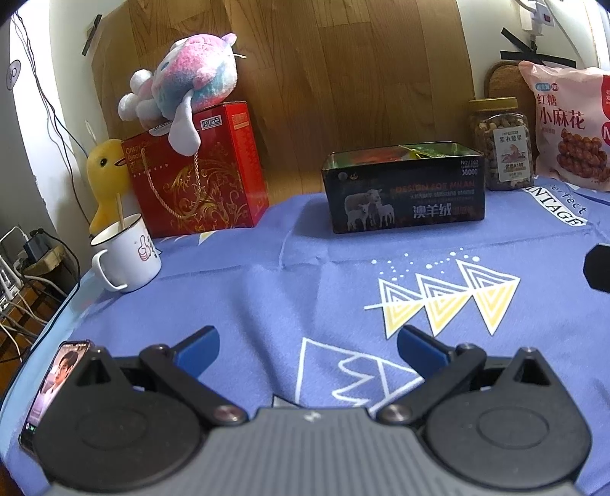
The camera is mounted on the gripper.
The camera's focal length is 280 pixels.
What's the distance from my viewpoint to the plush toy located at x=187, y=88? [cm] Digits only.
30

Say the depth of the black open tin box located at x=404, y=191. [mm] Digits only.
307

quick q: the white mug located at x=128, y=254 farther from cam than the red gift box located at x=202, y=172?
No

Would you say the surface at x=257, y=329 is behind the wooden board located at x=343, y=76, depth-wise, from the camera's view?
No

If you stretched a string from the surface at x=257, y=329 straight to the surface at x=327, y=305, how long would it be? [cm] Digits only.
6

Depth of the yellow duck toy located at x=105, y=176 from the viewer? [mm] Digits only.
374

